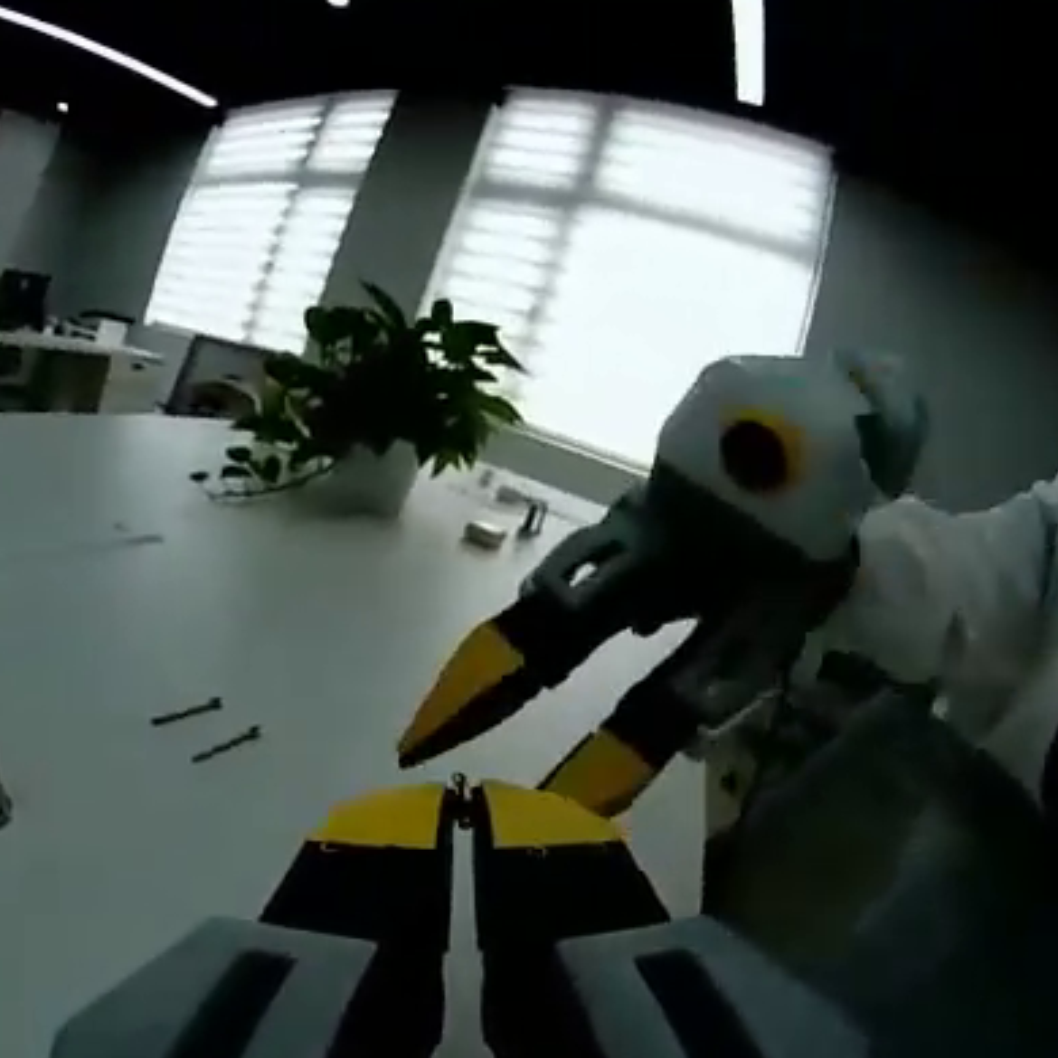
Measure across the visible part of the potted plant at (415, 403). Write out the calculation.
Actual size ~ 40.0 cm
Edge pixels: (267, 384), (520, 417)
Apparent size = sqrt((520 - 267)**2 + (417 - 384)**2) = 255 px
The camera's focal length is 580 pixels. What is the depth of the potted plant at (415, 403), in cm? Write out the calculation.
Distance = focal length * actual size / apparent size = 580 * 40.0 / 255 = 91.0 cm
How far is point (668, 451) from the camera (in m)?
0.186
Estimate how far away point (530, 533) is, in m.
1.135
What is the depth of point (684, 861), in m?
0.314
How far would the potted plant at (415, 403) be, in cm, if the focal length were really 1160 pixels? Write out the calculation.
Distance = focal length * actual size / apparent size = 1160 * 40.0 / 255 = 182.0 cm
